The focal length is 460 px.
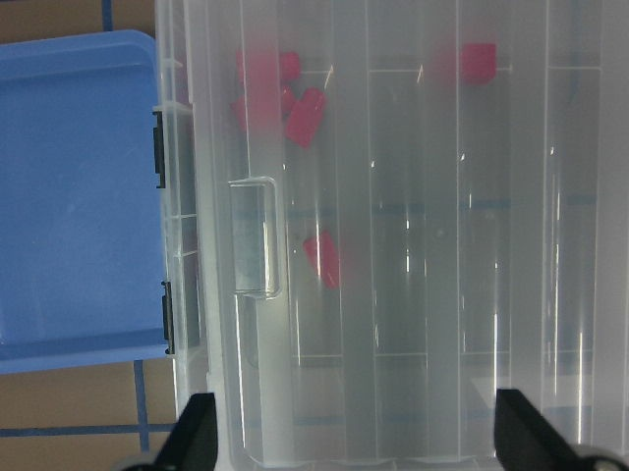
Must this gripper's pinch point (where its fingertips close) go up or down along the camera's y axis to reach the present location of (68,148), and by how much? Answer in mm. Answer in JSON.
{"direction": "up", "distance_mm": 150}

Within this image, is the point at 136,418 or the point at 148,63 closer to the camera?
the point at 148,63

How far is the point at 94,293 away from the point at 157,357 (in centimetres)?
9.7

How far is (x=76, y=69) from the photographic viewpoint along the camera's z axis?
0.46 m

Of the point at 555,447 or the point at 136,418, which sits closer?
the point at 555,447

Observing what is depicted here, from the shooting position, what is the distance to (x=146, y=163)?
1.565 ft

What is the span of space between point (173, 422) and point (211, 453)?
1.360 feet

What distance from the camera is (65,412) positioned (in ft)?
1.67

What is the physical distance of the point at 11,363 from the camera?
0.47m

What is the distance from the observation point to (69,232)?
48.4 centimetres

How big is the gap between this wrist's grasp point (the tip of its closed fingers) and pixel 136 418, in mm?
433

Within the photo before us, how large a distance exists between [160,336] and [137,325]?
0.105 feet

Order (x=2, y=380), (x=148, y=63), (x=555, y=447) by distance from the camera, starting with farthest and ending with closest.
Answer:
(x=2, y=380)
(x=148, y=63)
(x=555, y=447)

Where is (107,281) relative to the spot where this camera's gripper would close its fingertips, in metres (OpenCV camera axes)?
(-0.238, -0.010, 0.330)

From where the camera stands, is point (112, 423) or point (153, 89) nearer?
point (153, 89)

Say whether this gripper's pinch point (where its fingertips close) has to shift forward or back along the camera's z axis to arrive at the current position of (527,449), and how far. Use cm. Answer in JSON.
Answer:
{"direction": "back", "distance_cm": 3.8}

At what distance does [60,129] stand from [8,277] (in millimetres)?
170

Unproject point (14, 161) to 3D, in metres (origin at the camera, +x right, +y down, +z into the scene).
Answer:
(-0.318, -0.080, 0.477)

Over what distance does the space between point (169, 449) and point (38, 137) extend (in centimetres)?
46.9

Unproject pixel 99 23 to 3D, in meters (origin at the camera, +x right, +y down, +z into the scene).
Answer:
(-0.221, -0.219, 0.463)

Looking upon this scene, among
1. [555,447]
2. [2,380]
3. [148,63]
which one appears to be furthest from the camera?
[2,380]

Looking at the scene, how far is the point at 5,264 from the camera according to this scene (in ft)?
1.60

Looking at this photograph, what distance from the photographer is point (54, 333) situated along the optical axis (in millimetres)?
497

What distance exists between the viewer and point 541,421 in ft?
0.40

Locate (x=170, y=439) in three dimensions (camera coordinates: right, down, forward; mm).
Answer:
(-38, 52, 117)

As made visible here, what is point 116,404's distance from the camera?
0.51 metres

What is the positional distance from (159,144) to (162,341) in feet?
0.82
